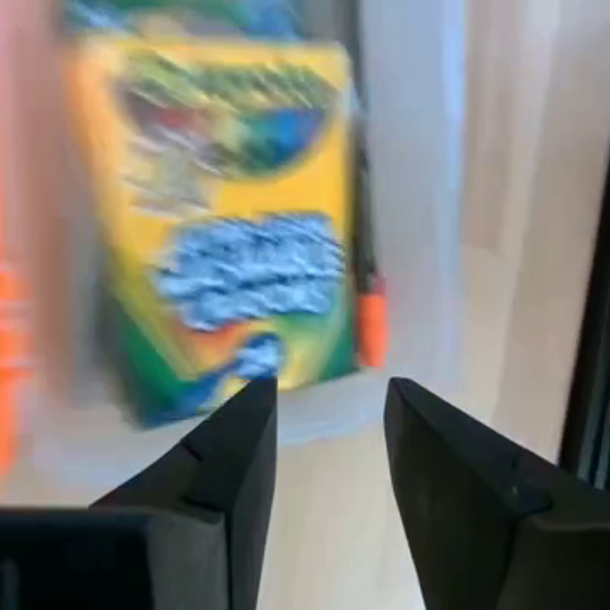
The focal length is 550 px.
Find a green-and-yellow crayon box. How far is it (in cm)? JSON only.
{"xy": [216, 117], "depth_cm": 13.7}
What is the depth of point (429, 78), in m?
0.209
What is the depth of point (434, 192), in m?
0.215
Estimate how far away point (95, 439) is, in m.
0.175
